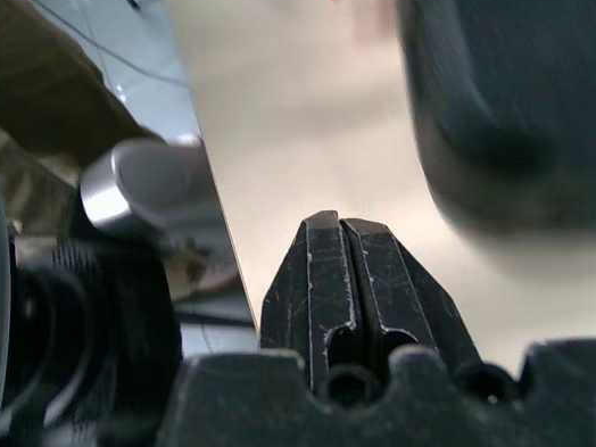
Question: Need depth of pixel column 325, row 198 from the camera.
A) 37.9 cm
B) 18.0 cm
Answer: B)

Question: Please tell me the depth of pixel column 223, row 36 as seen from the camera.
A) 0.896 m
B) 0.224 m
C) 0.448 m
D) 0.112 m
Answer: B)

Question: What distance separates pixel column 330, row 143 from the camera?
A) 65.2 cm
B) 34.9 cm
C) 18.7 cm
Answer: C)

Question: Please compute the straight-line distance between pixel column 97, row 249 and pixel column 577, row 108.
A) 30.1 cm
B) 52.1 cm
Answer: A)

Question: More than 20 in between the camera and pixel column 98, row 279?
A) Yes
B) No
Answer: B)

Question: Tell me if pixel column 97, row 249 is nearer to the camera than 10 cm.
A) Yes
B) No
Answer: B)

